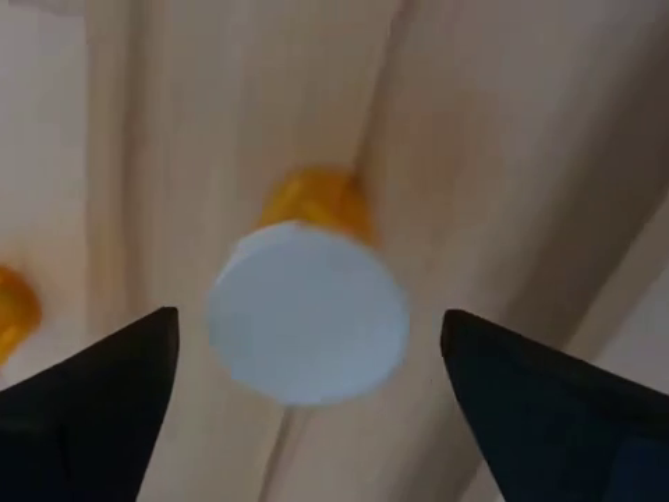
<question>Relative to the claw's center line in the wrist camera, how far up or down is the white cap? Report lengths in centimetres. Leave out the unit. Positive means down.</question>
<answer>-0.5</answer>
